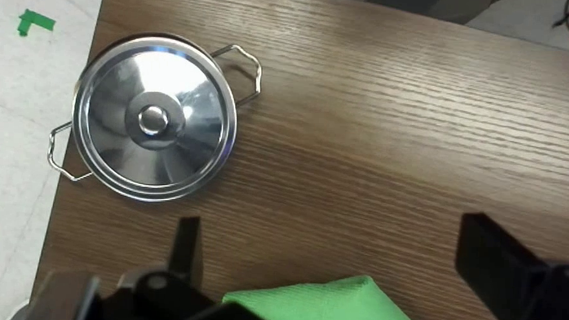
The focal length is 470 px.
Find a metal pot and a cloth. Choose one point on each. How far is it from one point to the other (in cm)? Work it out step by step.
Metal pot: at (152, 124), depth ≈ 30.7 cm
Cloth: at (345, 306), depth ≈ 30.9 cm
Gap across the image ≈ 17.3 cm
Depth gap = 30.9 − 30.7 = 0.2 cm
Straight-line distance = √(gap across the image² + depth gap²) = √(17.3² + 0.2²) = 17.3 cm
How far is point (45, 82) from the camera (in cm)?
110.4
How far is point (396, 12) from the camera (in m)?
0.329
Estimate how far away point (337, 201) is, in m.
0.334
